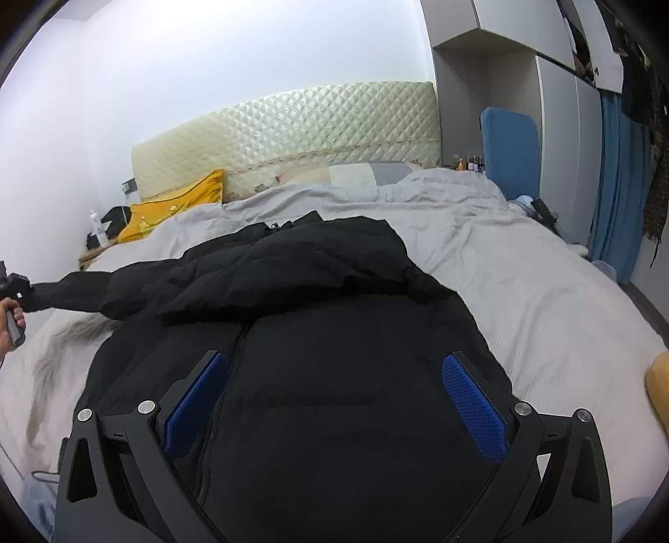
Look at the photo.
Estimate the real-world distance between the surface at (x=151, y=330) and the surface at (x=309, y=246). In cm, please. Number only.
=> 30.7
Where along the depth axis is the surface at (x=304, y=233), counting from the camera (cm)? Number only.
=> 40.6
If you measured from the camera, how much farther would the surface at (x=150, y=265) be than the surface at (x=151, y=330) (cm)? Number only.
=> 15.7
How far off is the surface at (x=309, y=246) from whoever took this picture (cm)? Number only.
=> 37.7
